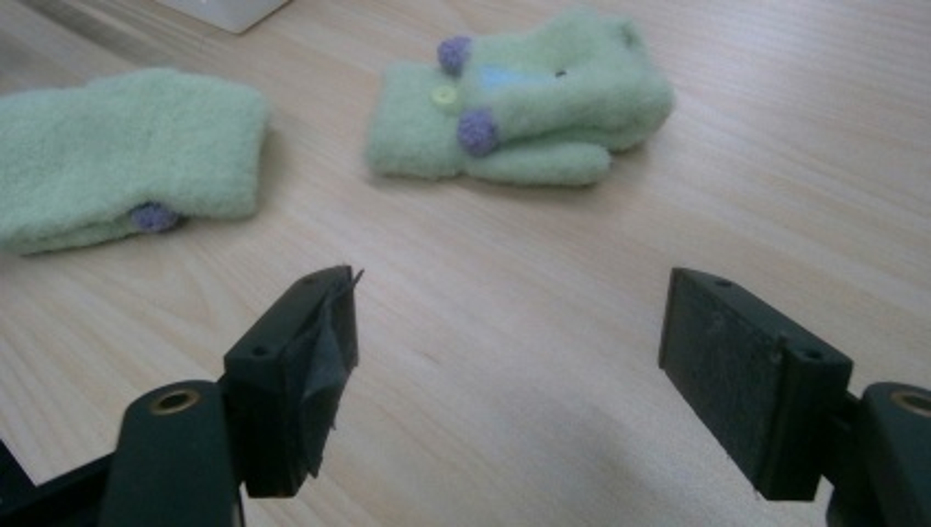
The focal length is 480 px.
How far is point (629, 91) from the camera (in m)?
0.166
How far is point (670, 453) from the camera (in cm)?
12.4
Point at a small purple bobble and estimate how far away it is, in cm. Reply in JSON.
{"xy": [152, 218], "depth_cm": 17.5}
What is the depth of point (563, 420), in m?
0.132
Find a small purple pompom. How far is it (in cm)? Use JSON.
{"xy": [477, 132], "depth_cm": 17.0}
